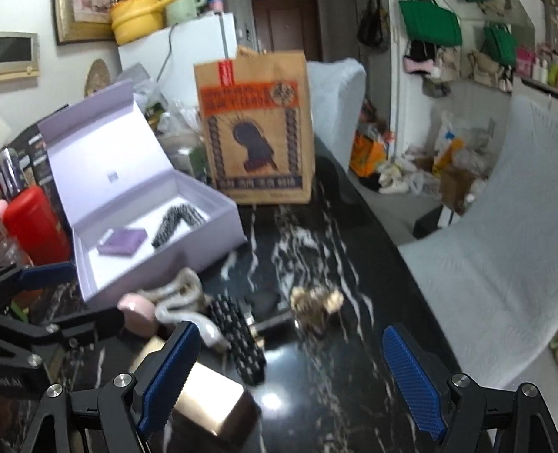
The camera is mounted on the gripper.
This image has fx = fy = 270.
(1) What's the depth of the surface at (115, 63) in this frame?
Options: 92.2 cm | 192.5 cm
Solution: 92.2 cm
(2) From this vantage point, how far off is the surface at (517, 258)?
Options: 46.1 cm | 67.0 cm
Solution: 46.1 cm
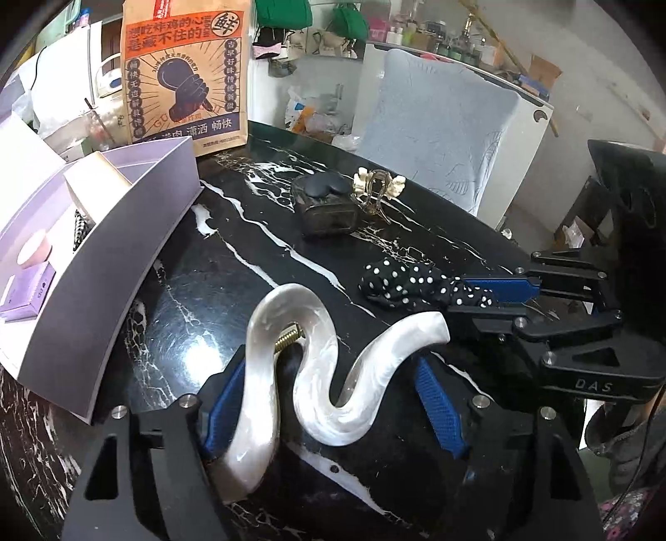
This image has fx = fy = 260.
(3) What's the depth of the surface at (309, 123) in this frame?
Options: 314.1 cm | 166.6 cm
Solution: 166.6 cm
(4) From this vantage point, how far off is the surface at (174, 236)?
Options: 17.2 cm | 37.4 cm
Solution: 17.2 cm
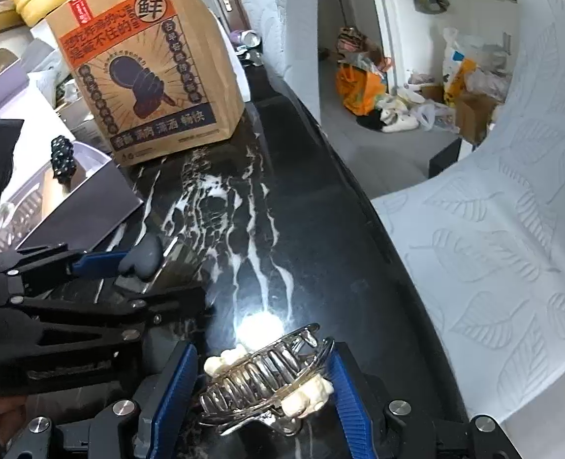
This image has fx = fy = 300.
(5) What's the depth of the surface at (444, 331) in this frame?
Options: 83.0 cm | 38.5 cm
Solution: 38.5 cm
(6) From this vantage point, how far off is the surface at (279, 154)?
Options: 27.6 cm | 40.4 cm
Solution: 27.6 cm
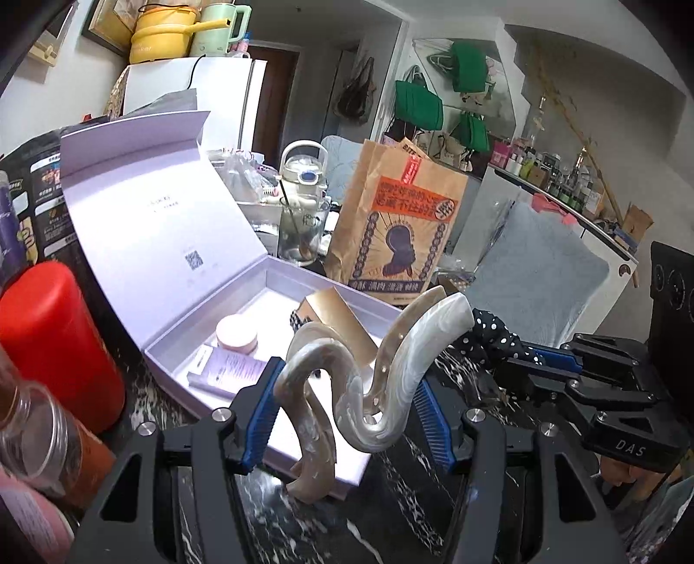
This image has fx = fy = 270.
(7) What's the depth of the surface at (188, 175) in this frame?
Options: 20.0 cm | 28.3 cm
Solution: 28.3 cm
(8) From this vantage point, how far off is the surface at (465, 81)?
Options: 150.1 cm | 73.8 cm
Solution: 150.1 cm
